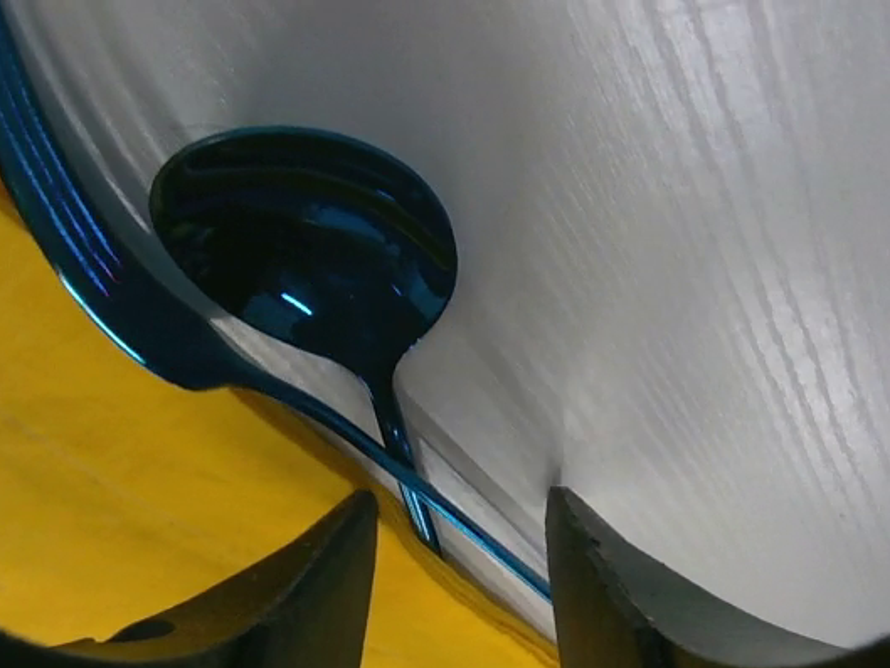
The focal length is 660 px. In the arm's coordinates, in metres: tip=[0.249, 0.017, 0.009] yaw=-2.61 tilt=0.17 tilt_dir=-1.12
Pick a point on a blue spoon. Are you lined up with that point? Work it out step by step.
Blue spoon: at (152, 327)
Where the gripper would land: (459, 499)
Error right in the image: about -0.052 m
Error up in the image: about 0.050 m
Image right, in the arm's axes = (cos(yaw), sin(yaw)) = (cos(-2.61), sin(-2.61)) = (-0.862, -0.507)
Image up, in the arm's axes = (-sin(yaw), cos(yaw)) = (0.507, -0.862)
Move = error right * image right + error up * image up = -0.052 * (-0.862, -0.507) + 0.050 * (0.507, -0.862) = (0.070, -0.017) m
New position = tip + move = (0.249, 0.017) + (0.070, -0.017) = (0.319, 0.000) m
Distance to move = sqrt(0.070^2 + (-0.017)^2) = 0.072 m
Lined up (within 0.02 m)? 0.072 >= 0.02, so no
